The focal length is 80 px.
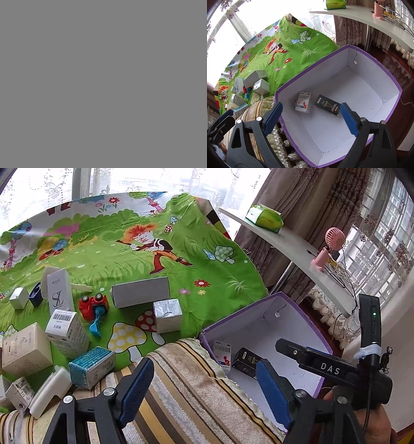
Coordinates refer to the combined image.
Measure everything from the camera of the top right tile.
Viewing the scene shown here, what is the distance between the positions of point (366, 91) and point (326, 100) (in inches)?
6.28

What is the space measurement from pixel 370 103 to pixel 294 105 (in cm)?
28.5

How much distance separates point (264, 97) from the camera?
233mm

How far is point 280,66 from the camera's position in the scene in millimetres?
292

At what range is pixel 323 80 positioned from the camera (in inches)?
12.23

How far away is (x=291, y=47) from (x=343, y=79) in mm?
256

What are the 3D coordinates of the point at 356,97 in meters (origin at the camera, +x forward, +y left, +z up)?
(0.249, -0.161, -0.062)

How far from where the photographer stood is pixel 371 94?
9.19 inches

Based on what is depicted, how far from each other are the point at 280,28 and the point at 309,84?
1.310ft

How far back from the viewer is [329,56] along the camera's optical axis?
0.238 meters

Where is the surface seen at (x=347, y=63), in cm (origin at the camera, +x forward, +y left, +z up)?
(31.3, -15.5, 7.2)

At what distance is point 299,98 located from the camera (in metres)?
0.266

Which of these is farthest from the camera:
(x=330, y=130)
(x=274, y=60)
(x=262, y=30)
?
(x=262, y=30)

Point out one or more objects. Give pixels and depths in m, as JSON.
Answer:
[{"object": "white medicine box", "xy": [304, 102], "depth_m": 0.253}, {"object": "black box", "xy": [327, 105], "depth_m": 0.232}]

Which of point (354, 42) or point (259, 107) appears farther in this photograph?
point (354, 42)

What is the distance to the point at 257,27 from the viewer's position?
46.0 centimetres

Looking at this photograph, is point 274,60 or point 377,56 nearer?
point 274,60

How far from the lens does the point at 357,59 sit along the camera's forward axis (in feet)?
0.834
